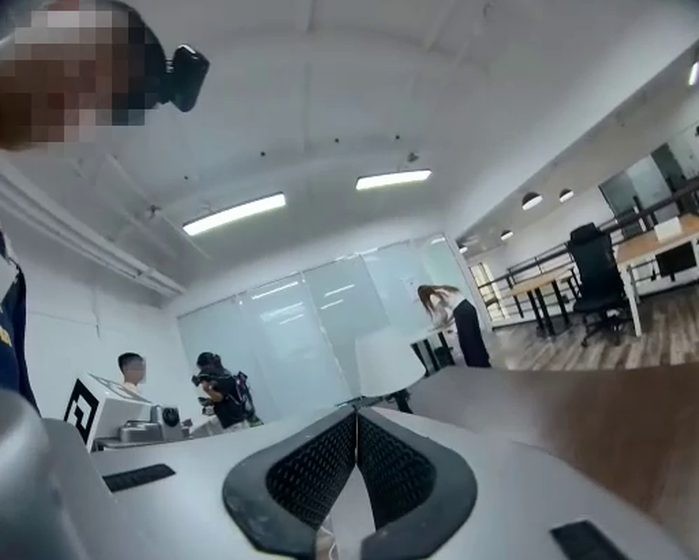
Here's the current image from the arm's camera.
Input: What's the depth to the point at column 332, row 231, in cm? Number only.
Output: 353
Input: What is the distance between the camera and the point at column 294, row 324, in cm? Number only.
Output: 296
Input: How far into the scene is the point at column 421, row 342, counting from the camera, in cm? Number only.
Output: 293
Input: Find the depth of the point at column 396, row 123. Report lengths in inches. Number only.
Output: 106
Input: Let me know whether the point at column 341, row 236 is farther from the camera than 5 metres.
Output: no
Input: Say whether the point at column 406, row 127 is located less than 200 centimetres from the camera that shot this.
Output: no
